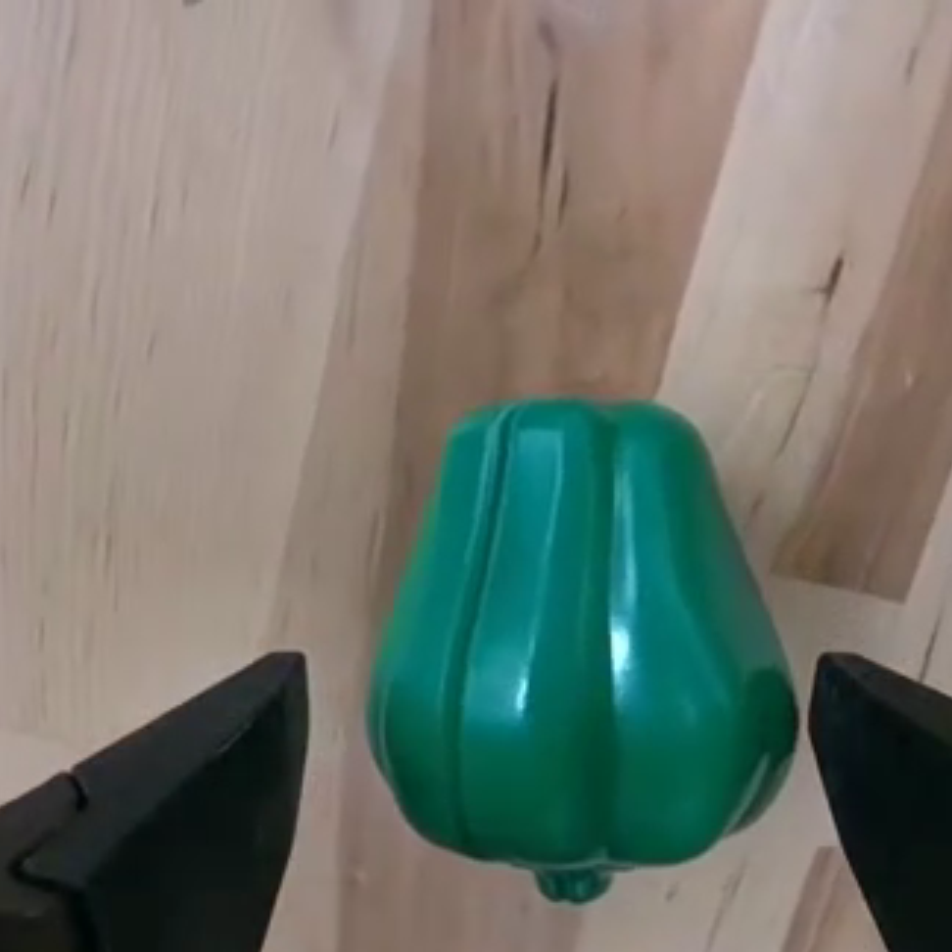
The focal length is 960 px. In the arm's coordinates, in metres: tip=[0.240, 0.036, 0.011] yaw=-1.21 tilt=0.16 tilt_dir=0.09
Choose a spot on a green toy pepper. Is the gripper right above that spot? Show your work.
Green toy pepper: at (574, 691)
Where the gripper would land: (582, 703)
Error right in the image ≈ -0.003 m
Error up in the image ≈ 0.007 m
Image right, in the arm's axes = (cos(yaw), sin(yaw)) = (cos(-1.21), sin(-1.21)) = (0.353, -0.936)
Image up, in the arm's axes = (-sin(yaw), cos(yaw)) = (0.936, 0.353)
Move = error right · image right + error up · image up = -0.003 · (0.353, -0.936) + 0.007 · (0.936, 0.353) = (0.005, 0.005) m
Target = tip + move = (0.240, 0.036) + (0.005, 0.005) = (0.245, 0.041) m
Distance to move = √(0.005² + 0.005²) = 0.007 m
Lined up (within 0.02 m)? 0.007 < 0.02, so yes
